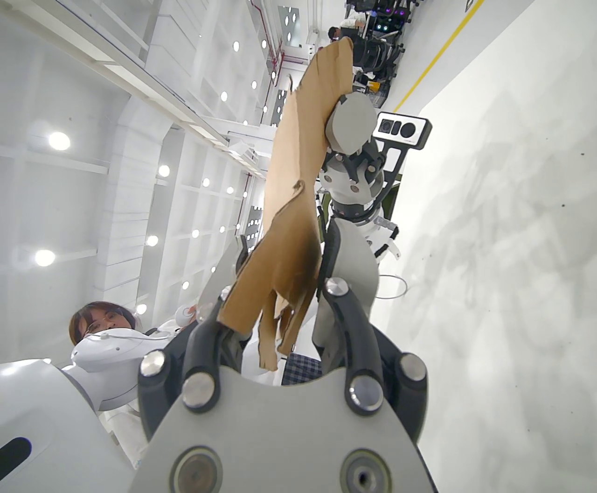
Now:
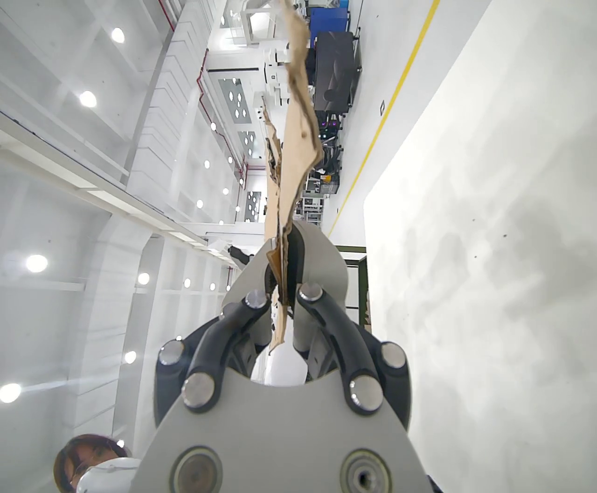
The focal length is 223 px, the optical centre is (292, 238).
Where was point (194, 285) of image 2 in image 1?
[213, 185]
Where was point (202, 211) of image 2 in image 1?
[226, 106]
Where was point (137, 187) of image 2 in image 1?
[157, 66]
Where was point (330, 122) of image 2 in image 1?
[398, 9]
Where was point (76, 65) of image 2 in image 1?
out of view
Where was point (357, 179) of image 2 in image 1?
[409, 95]
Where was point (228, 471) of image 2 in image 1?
on the gripper
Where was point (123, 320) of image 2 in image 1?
[146, 207]
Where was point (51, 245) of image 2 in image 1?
[72, 123]
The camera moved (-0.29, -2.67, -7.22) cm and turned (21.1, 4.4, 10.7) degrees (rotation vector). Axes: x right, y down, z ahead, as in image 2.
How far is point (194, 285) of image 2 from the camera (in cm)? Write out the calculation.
Same point in image 1: (213, 185)
Lens distortion: small
Without the rotation = (213, 185) rotated by (-21.1, -4.4, -10.7) degrees = (193, 285)
Shift in x = 193 - 194 = -1 px, too small to triangulate
Depth ≈ 628.5 cm
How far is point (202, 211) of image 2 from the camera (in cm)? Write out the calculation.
Same point in image 1: (226, 106)
Lens distortion: small
Without the rotation = (226, 106) rotated by (-21.1, -4.4, -10.7) degrees = (202, 212)
Shift in y = 212 - 211 = 1 px, too small to triangulate
Depth ≈ 642.3 cm
